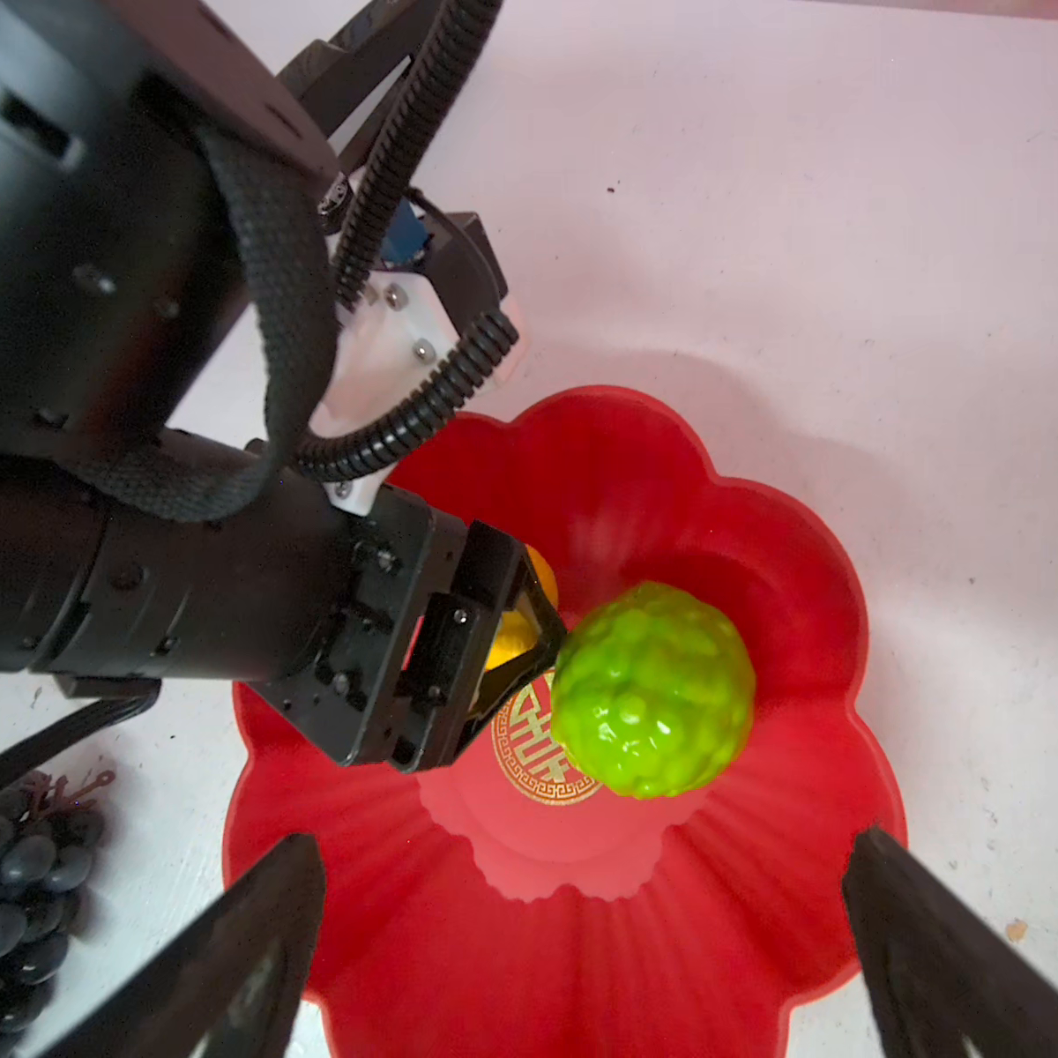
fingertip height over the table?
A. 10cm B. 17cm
B
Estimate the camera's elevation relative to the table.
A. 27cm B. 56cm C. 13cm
A
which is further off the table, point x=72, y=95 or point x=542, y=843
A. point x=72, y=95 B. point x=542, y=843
A
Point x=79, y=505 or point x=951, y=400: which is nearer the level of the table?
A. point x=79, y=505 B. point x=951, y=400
B
